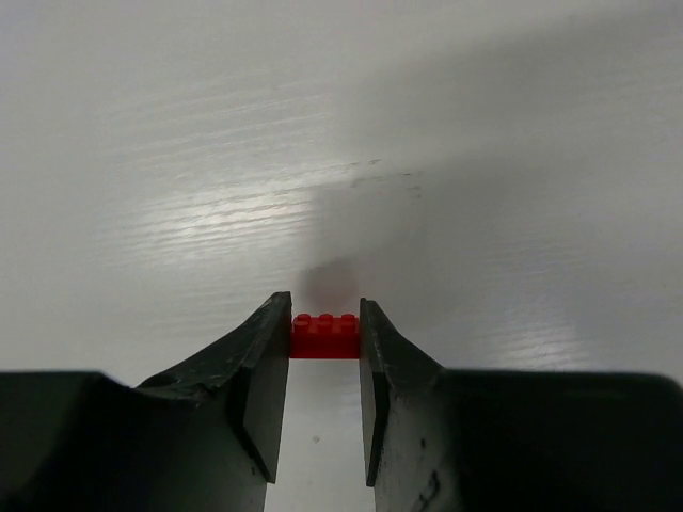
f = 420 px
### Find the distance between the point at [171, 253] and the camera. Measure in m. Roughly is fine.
0.17 m

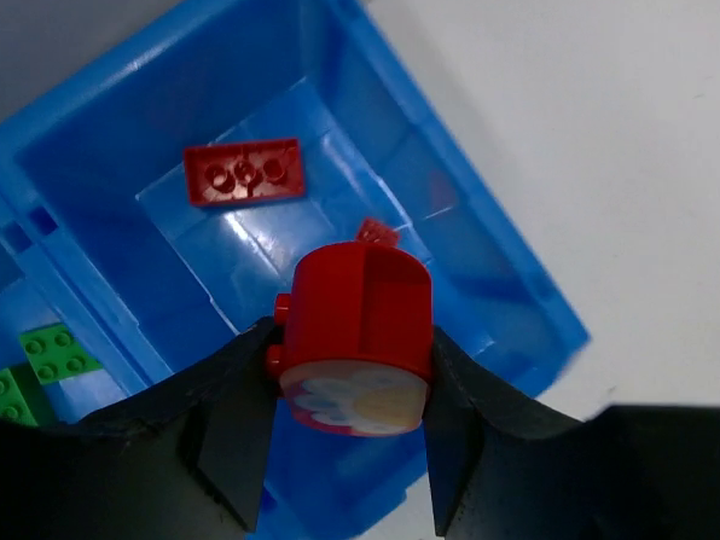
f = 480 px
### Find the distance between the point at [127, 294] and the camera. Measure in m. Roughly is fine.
0.19 m

